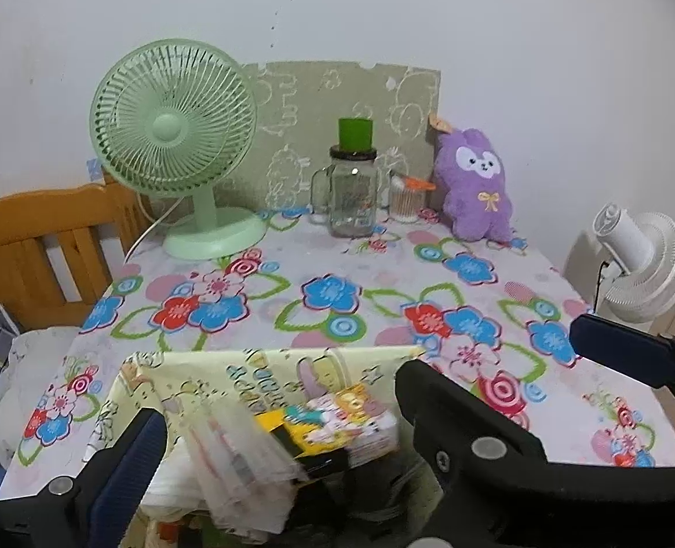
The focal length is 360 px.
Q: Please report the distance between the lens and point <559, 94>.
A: Depth: 60.5 cm.
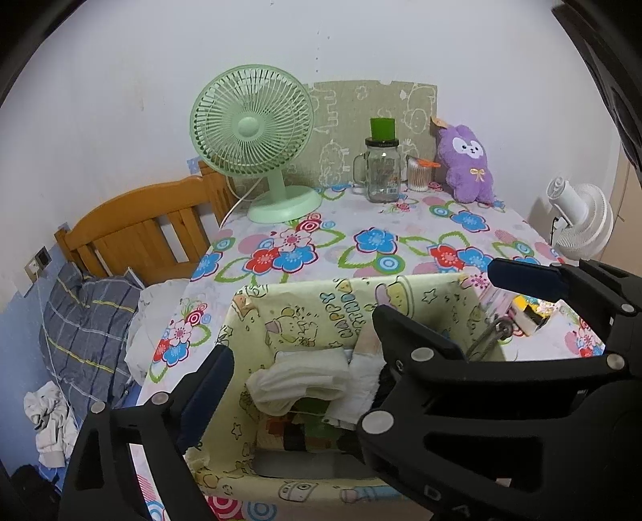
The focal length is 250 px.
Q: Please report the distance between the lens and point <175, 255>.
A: Depth: 75.5 cm.
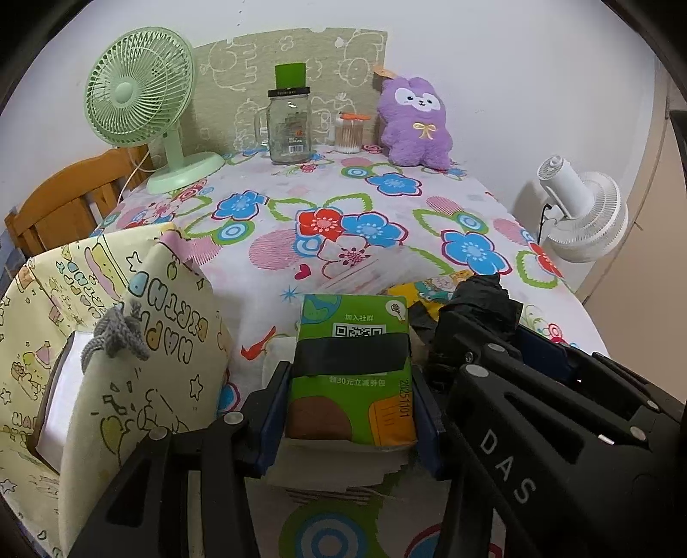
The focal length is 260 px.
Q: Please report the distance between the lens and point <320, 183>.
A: Depth: 35.3 cm.
